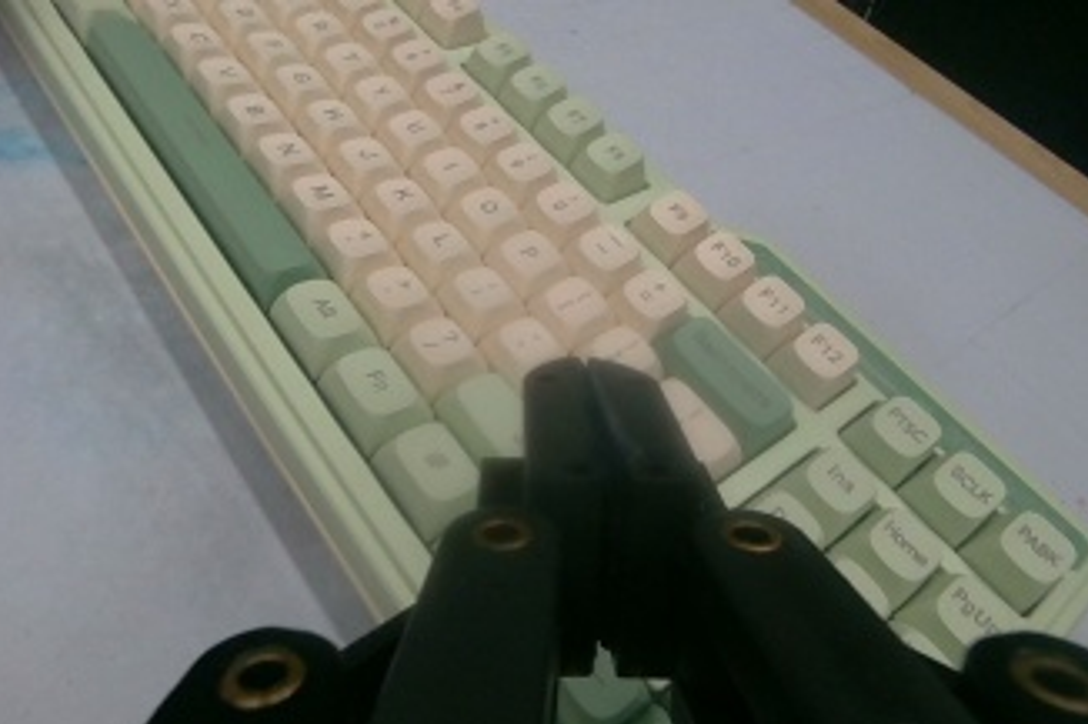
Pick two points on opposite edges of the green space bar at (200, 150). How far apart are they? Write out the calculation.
Actual size ≈ 1.6 cm
Opposite edges: (172, 171), (220, 136)
Size in the image = √((220 − 172)² + (171 − 136)²) = 59 px
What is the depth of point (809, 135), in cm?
33.3
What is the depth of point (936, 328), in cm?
26.9
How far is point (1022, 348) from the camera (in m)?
0.275
